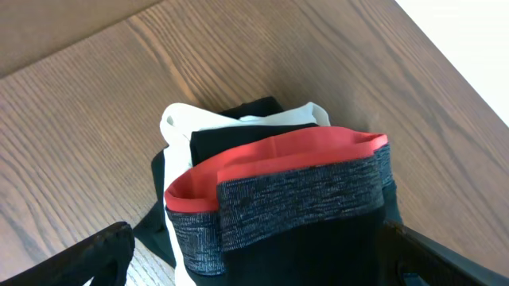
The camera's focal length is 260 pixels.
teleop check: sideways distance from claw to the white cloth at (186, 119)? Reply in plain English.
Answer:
The left-right offset of the white cloth at (186, 119) with respect to the end effector is 51mm to the left.
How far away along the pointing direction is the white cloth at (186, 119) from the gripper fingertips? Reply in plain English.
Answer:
Along the tool axis, the white cloth at (186, 119) sits beyond the tool tip by 109mm.
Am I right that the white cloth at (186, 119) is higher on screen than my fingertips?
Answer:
Yes.
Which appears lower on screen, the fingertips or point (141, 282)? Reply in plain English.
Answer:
Point (141, 282) is lower in the picture.
